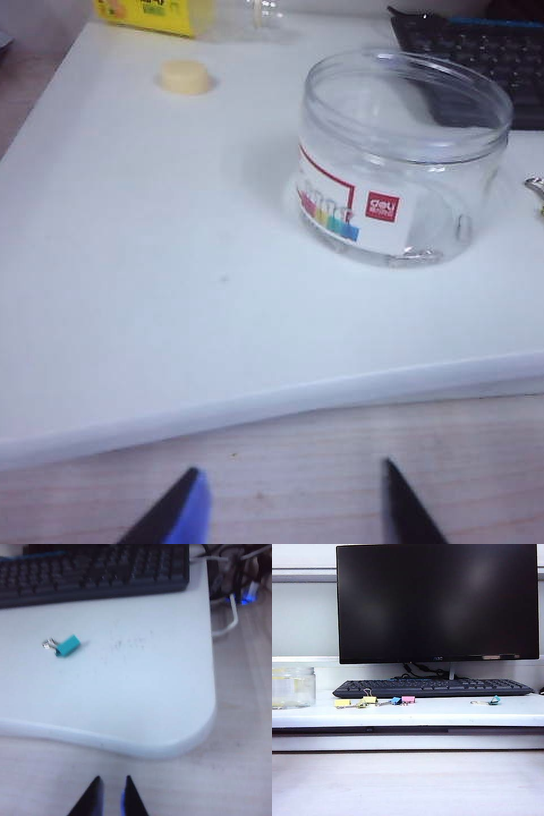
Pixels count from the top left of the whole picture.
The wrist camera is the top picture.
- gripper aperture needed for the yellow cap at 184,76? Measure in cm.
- Roughly 3.3 cm
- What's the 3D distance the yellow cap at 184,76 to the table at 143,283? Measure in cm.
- Roughly 19.5 cm
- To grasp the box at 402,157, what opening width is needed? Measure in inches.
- Roughly 3.6 in
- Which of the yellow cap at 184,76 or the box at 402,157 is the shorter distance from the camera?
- The box
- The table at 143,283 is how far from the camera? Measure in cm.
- Roughly 22.1 cm
